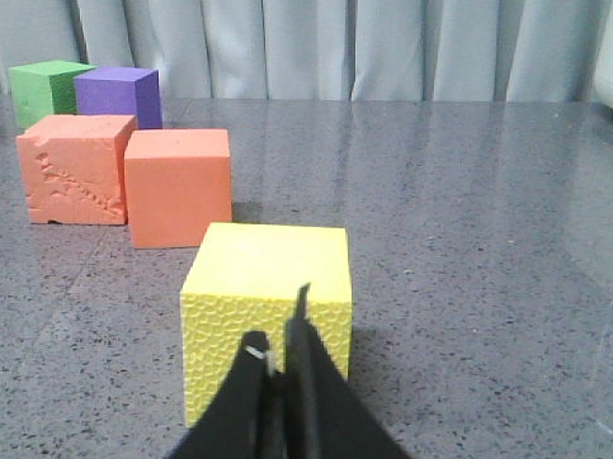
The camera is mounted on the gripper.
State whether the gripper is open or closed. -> It looks closed.
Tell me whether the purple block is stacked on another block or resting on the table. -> It appears to be resting on the table, behind the orange blocks.
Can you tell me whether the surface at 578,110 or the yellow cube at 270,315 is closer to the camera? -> yellow cube at 270,315
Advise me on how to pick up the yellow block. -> Grip it gently on two opposite sides, since it looks like soft foam that could dent.
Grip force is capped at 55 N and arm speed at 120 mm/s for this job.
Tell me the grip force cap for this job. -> The grip force is capped at 55 N.
